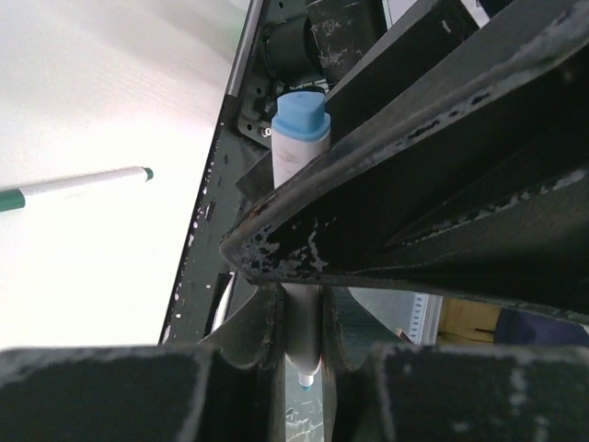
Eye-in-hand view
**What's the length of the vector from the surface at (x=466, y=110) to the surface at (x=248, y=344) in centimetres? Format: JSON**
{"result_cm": 5.7}

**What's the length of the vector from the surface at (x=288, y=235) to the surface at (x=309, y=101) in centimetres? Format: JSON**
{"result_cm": 2.9}

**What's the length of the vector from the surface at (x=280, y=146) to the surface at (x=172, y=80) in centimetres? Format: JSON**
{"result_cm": 30.2}

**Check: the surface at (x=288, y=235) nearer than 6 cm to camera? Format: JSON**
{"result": false}

